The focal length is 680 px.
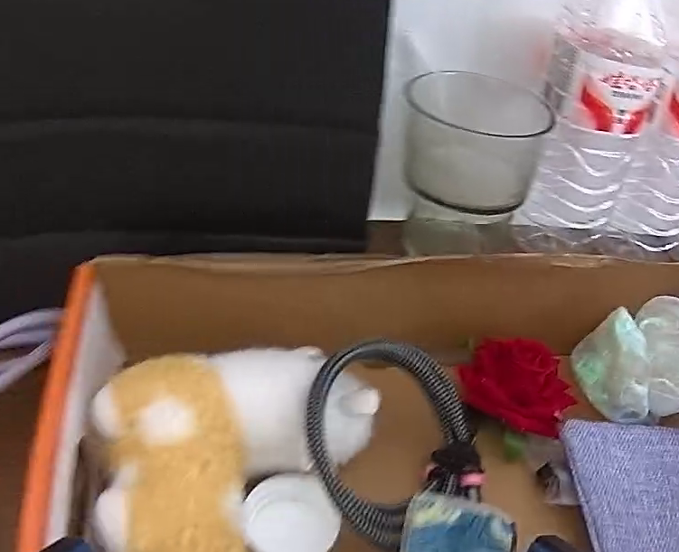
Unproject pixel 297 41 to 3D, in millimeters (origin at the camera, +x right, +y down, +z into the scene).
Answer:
(-16, -97, 265)

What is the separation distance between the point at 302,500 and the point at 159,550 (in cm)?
7.1

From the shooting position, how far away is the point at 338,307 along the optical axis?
0.321m

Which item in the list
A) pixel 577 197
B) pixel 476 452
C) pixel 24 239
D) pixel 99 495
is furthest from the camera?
pixel 577 197

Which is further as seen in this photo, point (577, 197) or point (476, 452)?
point (577, 197)

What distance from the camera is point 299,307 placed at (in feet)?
1.045

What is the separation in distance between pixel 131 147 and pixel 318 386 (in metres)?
0.136

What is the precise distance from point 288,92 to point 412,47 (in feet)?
0.462

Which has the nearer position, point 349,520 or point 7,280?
point 349,520

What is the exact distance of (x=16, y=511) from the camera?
0.266 metres

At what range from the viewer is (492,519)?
261 mm

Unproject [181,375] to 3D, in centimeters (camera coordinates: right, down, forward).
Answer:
(-6.3, 3.9, 26.3)

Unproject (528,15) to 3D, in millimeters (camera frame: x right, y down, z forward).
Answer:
(113, -160, 377)

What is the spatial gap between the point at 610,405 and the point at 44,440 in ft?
0.850

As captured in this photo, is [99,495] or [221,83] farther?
[221,83]

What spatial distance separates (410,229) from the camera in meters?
0.411

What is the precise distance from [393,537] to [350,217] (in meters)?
0.149

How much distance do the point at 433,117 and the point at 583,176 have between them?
10.7 centimetres

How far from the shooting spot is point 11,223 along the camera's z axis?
0.310 metres

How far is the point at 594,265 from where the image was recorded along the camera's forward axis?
328 mm

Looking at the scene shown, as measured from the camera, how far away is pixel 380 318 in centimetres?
32.8

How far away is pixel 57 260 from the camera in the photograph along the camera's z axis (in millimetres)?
325

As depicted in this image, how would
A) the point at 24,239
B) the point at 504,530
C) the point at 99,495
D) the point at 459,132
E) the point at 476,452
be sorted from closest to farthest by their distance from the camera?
the point at 99,495 → the point at 504,530 → the point at 476,452 → the point at 24,239 → the point at 459,132
